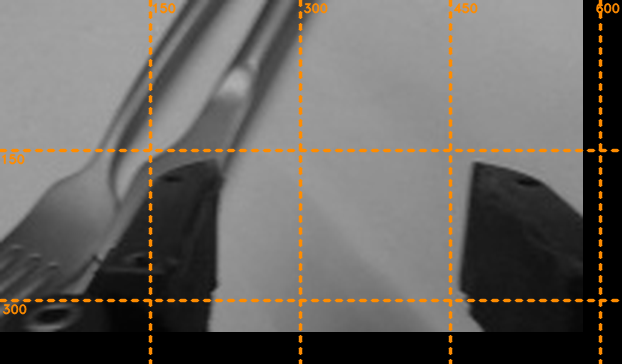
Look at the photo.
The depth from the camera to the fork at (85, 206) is 15.4 centimeters.
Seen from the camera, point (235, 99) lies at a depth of 16.4 centimeters.
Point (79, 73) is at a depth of 17.9 centimeters.
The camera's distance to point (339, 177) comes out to 15.0 centimeters.
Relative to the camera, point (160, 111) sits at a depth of 16.8 centimeters.
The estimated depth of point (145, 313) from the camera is 7.1 centimeters.
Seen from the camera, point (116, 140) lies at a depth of 16.4 centimeters.
